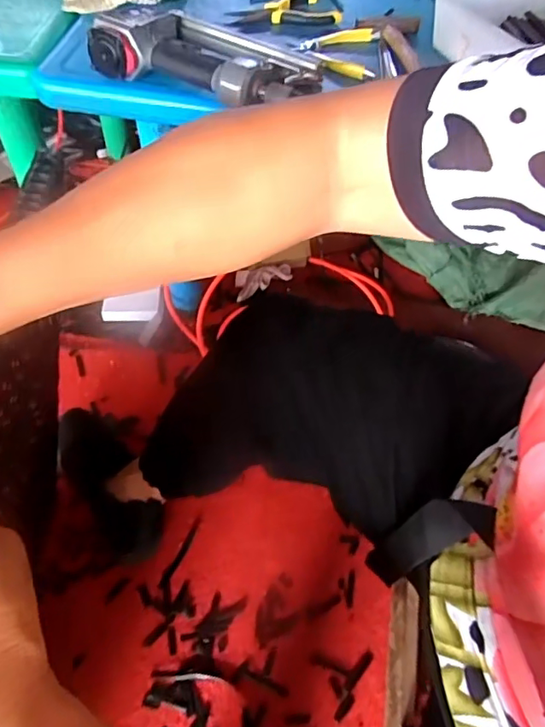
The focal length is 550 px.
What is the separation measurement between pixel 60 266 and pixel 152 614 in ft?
2.219

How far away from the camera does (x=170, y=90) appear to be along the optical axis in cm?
62.0

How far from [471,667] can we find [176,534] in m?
0.564

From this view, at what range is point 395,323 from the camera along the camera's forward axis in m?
0.519

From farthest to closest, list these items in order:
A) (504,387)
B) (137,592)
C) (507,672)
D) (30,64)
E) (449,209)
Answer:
(137,592) → (30,64) → (504,387) → (507,672) → (449,209)

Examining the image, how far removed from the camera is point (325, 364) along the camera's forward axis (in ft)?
1.663

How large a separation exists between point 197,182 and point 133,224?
34 mm

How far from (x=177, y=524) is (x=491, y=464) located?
0.559 m

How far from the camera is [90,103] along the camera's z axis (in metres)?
0.629

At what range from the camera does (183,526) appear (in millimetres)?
848

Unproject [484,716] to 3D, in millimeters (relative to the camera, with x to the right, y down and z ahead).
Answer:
(121, 198, 333)

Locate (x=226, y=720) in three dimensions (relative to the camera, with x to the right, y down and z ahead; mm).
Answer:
(-55, 437, 738)

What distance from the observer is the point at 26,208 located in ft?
1.141

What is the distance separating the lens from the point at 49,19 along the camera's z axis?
0.729m

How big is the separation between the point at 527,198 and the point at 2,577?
247mm

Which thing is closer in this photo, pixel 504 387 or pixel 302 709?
pixel 504 387

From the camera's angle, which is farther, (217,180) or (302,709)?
(302,709)

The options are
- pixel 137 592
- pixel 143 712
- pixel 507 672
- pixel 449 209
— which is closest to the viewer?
pixel 449 209

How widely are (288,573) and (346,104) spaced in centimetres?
72.9

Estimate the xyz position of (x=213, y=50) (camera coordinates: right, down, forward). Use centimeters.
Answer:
(-7.3, -38.7, 64.4)

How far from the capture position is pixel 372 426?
0.494 meters

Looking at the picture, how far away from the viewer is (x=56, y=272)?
241mm

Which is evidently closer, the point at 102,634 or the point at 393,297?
the point at 393,297
